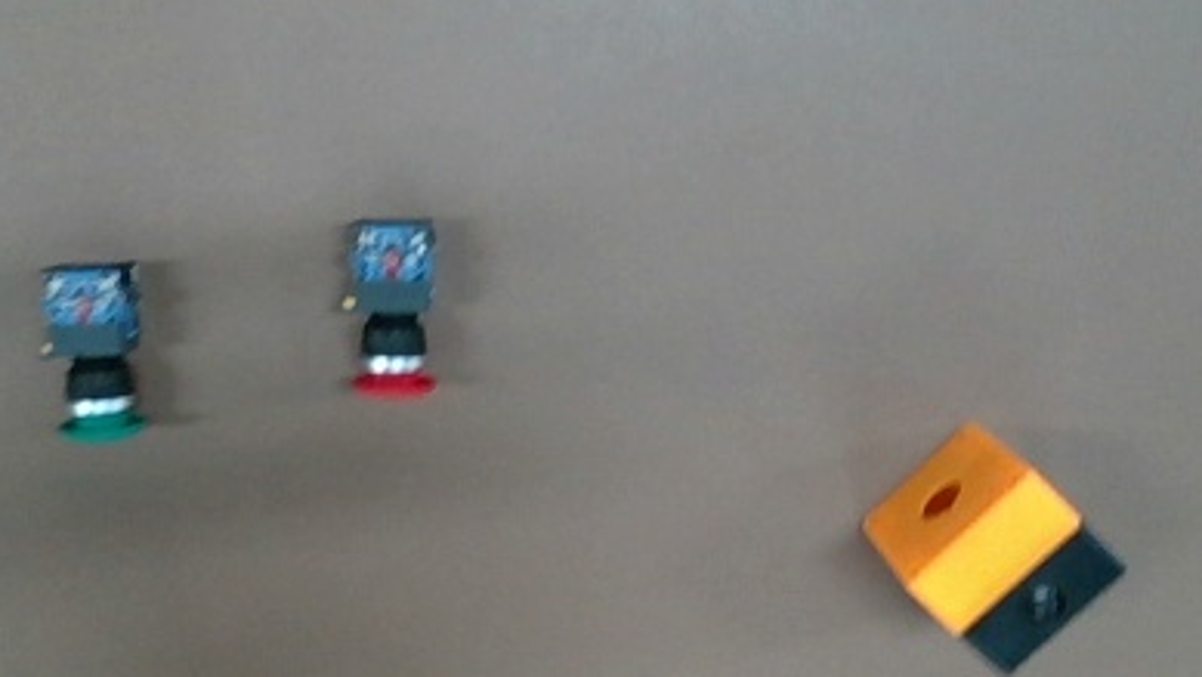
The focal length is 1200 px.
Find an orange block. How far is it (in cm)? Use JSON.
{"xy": [977, 517], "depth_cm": 50.5}
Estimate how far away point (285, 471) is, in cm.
57.1
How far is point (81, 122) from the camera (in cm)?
53.1
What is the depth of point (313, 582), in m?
0.58
